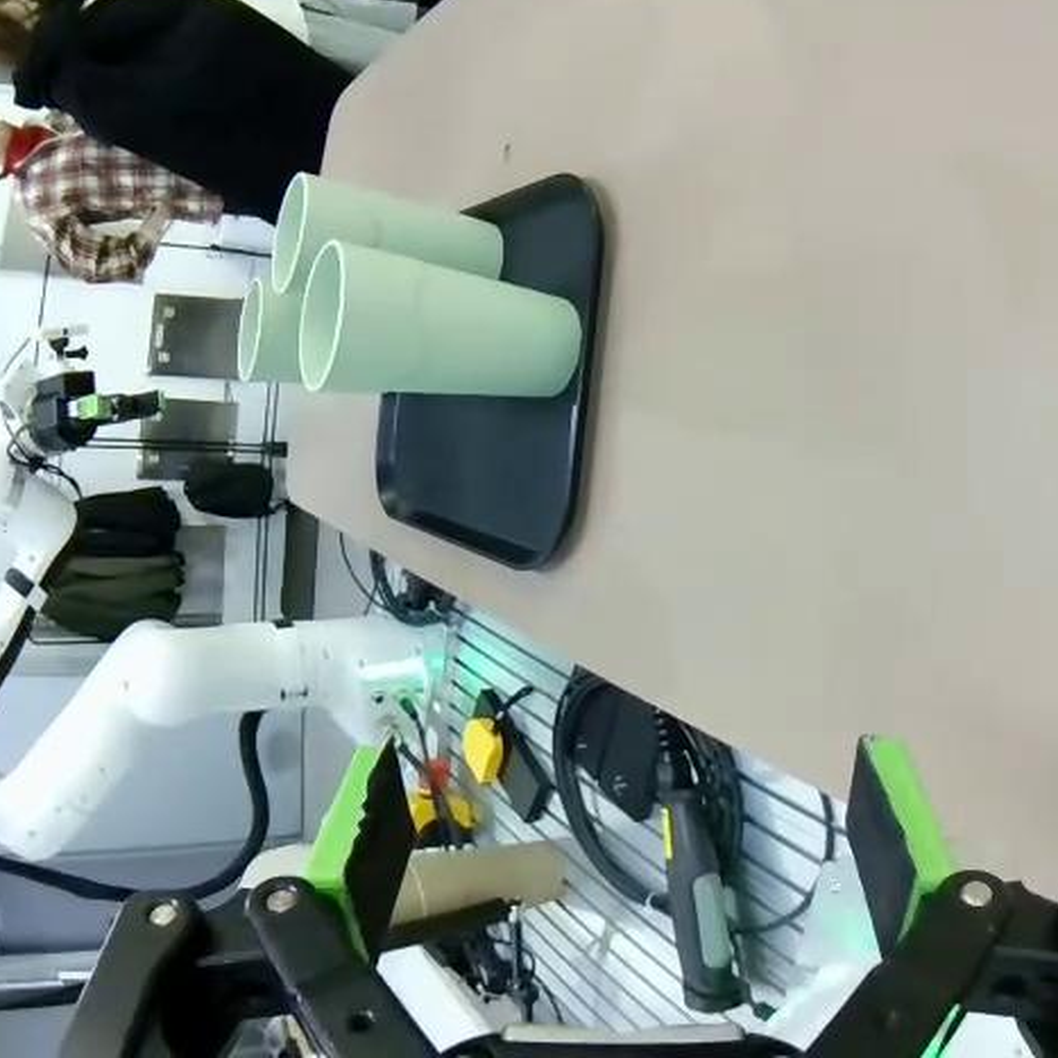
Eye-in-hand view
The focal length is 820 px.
Is the cup wider than 4.3 centimetres across? Yes.
When the cup is moved over to the black tray at column 476, row 470, does it end up farther from the camera or closer to it? farther
